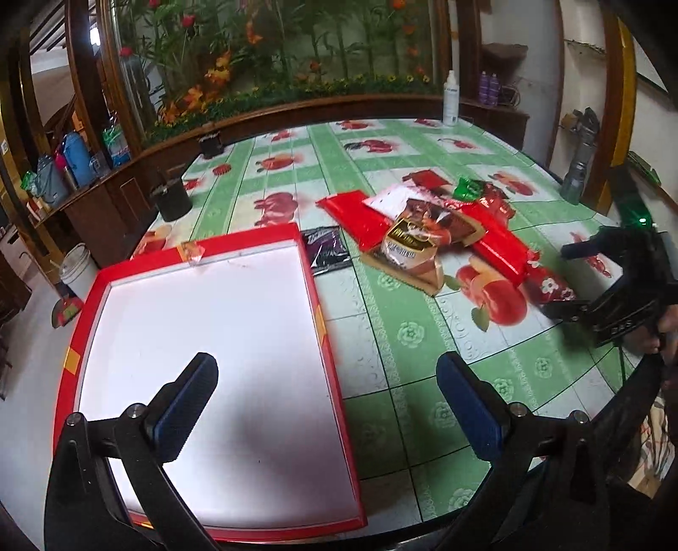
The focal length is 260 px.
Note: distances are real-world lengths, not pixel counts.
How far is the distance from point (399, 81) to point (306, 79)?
523 millimetres

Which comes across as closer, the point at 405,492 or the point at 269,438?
the point at 405,492

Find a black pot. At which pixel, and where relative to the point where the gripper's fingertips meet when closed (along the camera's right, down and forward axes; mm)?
(170, 200), offset (-245, -157, 217)

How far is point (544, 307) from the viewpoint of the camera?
0.610 ft

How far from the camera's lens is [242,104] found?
1084 millimetres

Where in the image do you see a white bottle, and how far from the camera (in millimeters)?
(450, 98), 538 millimeters

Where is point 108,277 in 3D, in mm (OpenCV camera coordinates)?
(-276, 0, 246)

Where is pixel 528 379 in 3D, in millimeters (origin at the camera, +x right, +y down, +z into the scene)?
(158, 79, 147)

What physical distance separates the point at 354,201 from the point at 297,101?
46.07 inches

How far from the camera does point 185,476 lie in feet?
0.400

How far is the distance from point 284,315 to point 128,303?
0.190 meters

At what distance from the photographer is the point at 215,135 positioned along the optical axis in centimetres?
55.1

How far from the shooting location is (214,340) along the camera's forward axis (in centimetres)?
20.0

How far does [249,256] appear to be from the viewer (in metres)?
0.268

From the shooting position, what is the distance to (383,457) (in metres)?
0.133

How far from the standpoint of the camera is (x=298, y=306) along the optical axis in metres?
0.219

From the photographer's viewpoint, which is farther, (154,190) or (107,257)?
(107,257)

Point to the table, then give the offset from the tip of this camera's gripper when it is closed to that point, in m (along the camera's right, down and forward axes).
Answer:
(403, 340), offset (0.059, 0.013, 0.060)

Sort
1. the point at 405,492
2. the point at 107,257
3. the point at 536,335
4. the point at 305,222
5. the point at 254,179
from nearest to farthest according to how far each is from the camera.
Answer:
the point at 405,492
the point at 536,335
the point at 305,222
the point at 254,179
the point at 107,257

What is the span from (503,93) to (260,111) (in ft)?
4.765

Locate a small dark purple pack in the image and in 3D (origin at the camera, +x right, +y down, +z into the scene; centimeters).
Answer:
[325, 249], at (0.0, -2.8, 25.5)
